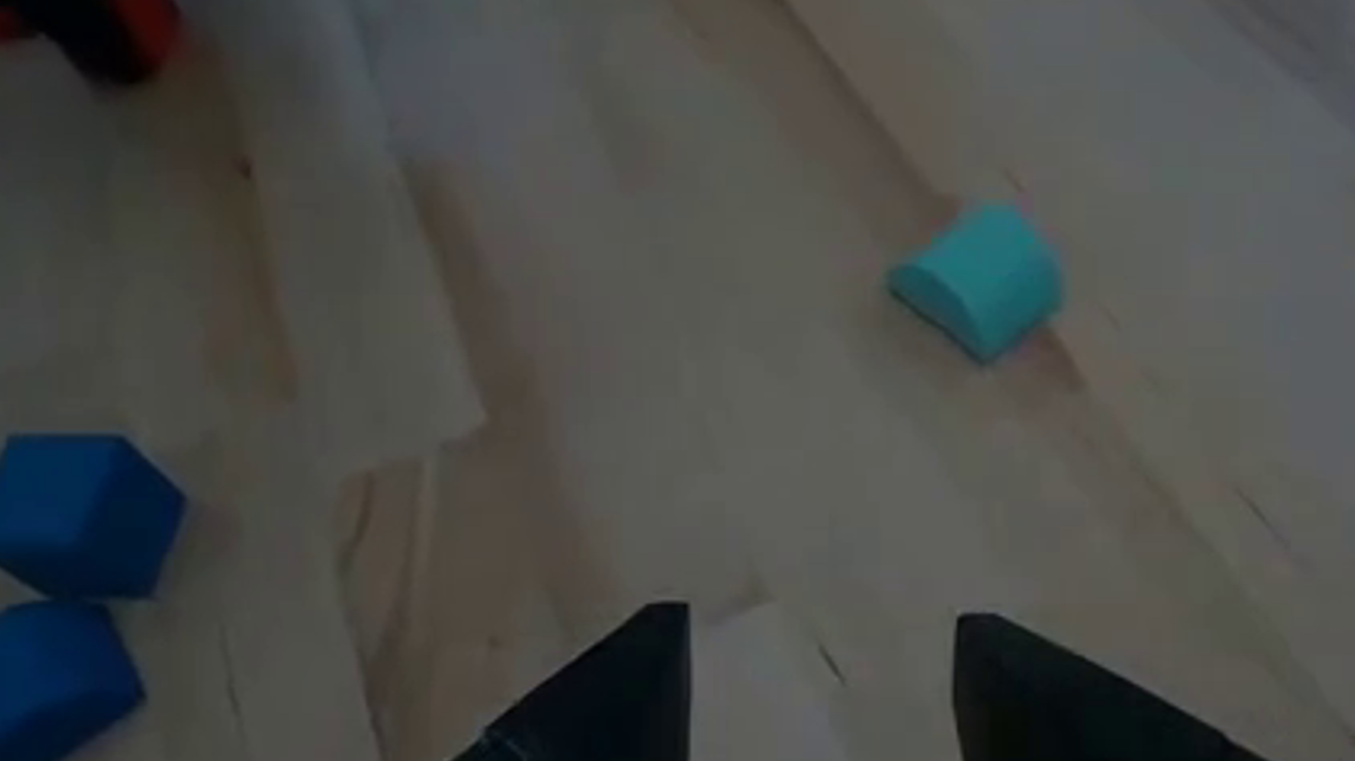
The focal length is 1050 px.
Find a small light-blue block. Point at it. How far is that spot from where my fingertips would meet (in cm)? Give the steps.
Where the fingertips would meet: at (839, 649), depth ≈ 10.9 cm
Small light-blue block: at (977, 284), depth ≈ 25.8 cm
Forward = object depth - fingertip depth = 25.8 - 10.9 = 14.9 cm
Right of the fingertips ≈ 4.9 cm
Down from the fingertips ≈ -6.5 cm
Straight-line distance = sqrt(forward^2 + right^2 + down^2) = sqrt(14.9^2 + 4.9^2 + (-6.5)^2) = 17.0 cm
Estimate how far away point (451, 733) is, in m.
0.230
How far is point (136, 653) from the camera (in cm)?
25.1
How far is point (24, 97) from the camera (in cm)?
38.2
